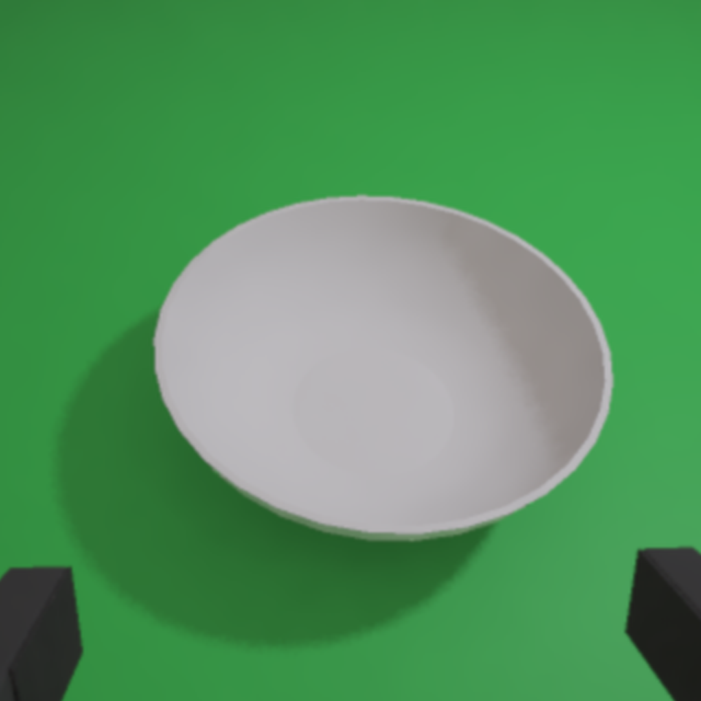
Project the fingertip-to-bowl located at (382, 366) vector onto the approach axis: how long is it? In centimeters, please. It's 24.8 centimeters.
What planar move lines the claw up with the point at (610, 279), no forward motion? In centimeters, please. 18.1 centimeters right and 0.5 centimeters up to line up with the point at (610, 279).
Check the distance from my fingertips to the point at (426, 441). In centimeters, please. approx 22.1 centimeters
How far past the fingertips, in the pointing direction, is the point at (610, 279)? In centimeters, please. 31.3 centimeters along the approach axis.
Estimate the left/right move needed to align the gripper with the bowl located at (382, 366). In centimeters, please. Roughly 3.4 centimeters right for the bowl located at (382, 366).
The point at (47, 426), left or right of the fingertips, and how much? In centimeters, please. 13.2 centimeters left.
